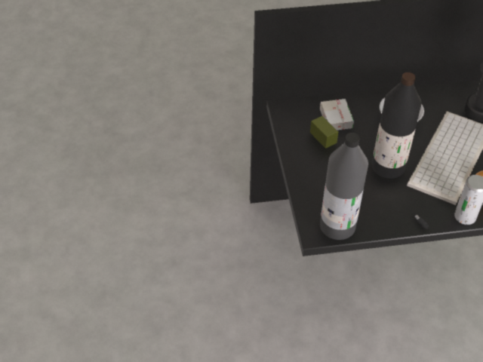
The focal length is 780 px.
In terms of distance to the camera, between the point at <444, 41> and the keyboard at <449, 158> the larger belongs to the point at <444, 41>.
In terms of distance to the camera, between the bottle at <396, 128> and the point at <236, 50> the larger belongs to the point at <236, 50>.
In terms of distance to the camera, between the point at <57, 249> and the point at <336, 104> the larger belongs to the point at <57, 249>.
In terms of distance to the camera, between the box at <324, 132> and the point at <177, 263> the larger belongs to the point at <177, 263>.
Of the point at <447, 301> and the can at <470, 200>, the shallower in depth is the can at <470, 200>.
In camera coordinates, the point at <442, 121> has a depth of 2.13 m.
